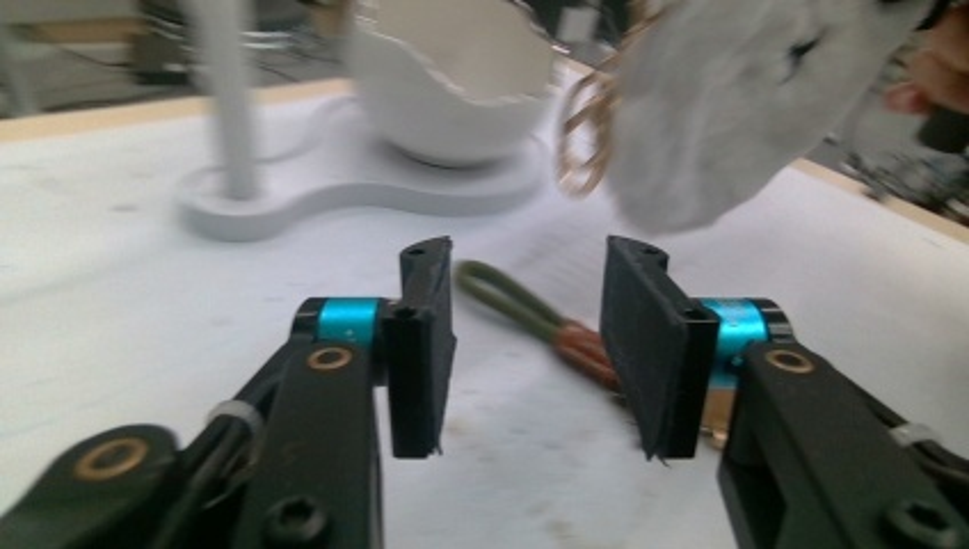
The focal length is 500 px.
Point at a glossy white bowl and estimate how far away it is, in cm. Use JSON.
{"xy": [449, 58], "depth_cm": 37.0}
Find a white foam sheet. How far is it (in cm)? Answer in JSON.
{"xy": [147, 309], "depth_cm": 20.6}
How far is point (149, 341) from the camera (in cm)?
19.4
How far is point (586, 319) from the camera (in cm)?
25.5
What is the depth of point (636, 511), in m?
0.18
